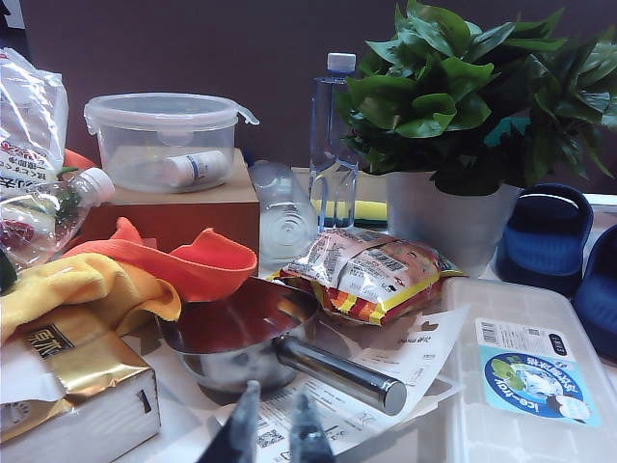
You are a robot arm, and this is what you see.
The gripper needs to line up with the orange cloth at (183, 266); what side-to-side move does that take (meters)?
0.108 m left
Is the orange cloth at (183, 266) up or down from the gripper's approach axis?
down
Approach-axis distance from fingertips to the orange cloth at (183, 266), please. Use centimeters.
23.9 cm
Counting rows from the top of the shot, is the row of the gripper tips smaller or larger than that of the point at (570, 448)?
smaller
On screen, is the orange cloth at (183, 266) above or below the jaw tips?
above
